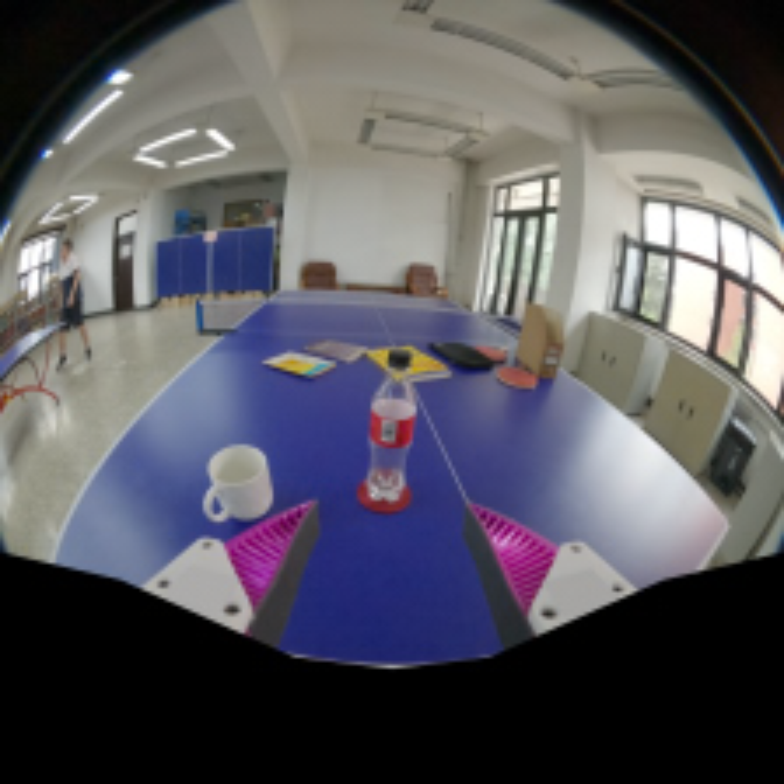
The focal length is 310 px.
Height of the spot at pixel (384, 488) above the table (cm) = 3.4
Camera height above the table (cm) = 36.8
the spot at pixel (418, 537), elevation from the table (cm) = 0.0
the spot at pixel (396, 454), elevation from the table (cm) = 10.3
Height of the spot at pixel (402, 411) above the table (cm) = 17.0
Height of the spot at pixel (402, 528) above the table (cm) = 0.0
